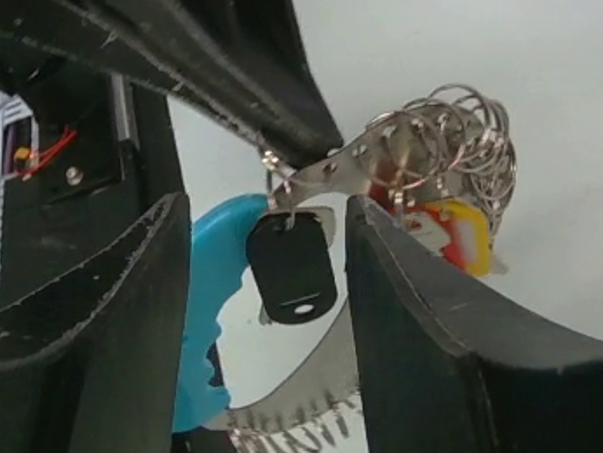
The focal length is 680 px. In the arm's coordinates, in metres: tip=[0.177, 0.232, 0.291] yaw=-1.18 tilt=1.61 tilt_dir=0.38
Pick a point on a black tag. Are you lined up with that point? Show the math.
Black tag: at (290, 255)
Spot straight below the gripper: (317, 306)
Error right in the image ≈ -0.004 m
Error up in the image ≈ 0.010 m
Image right, in the arm's axes = (cos(yaw), sin(yaw)) = (cos(-1.18), sin(-1.18)) = (0.381, -0.925)
Image up, in the arm's axes = (-sin(yaw), cos(yaw)) = (0.925, 0.381)
Move = error right × image right + error up × image up = -0.004 × (0.381, -0.925) + 0.010 × (0.925, 0.381) = (0.008, 0.008) m
Goal = tip + move = (0.177, 0.232) + (0.008, 0.008) = (0.185, 0.240) m
Length of the move = √(0.008² + 0.008²) = 0.011 m
Lined up (within 0.02 m)? 0.011 < 0.02, so yes
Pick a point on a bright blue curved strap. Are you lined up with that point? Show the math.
Bright blue curved strap: at (220, 236)
Spot straight below the gripper: (317, 306)
Error right in the image ≈ -0.022 m
Error up in the image ≈ 0.015 m
Image right, in the arm's axes = (cos(yaw), sin(yaw)) = (cos(-1.18), sin(-1.18)) = (0.381, -0.925)
Image up, in the arm's axes = (-sin(yaw), cos(yaw)) = (0.925, 0.381)
Move = error right × image right + error up × image up = -0.022 × (0.381, -0.925) + 0.015 × (0.925, 0.381) = (0.005, 0.026) m
Goal = tip + move = (0.177, 0.232) + (0.005, 0.026) = (0.182, 0.258) m
Length of the move = √(0.005² + 0.026²) = 0.026 m
Lined up (within 0.02 m)? 0.026 ≥ 0.02, so no
